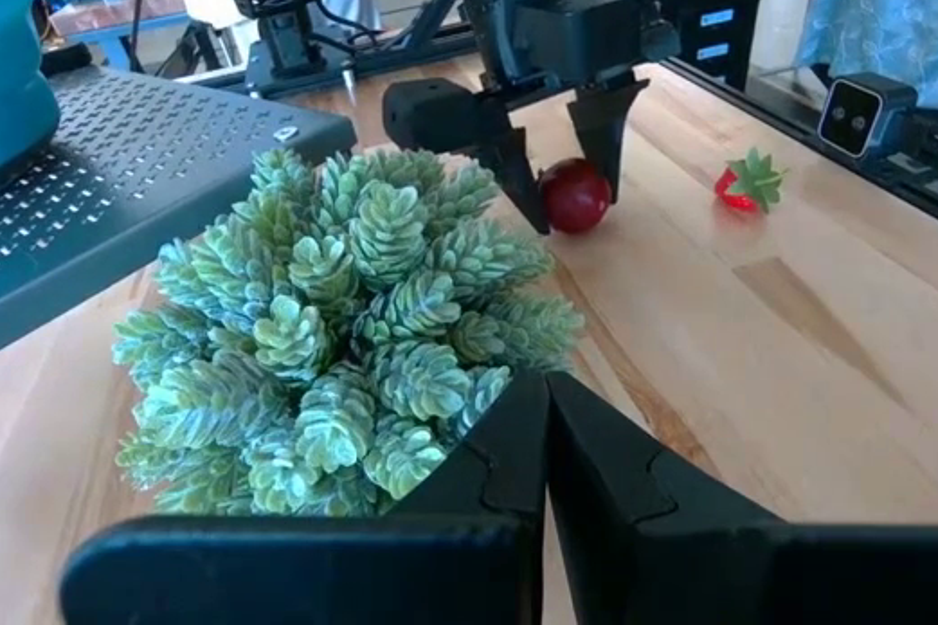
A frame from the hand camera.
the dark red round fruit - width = 1.8 in
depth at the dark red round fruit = 15.0 in
